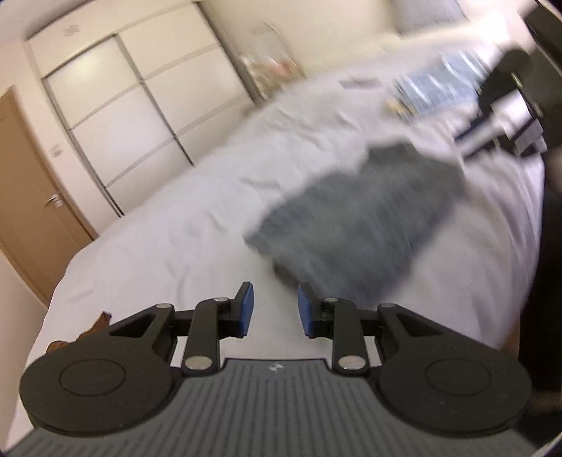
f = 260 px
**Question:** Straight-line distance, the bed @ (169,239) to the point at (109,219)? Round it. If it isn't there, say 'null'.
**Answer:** 184 cm

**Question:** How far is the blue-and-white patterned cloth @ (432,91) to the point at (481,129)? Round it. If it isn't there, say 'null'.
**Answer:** 42 cm

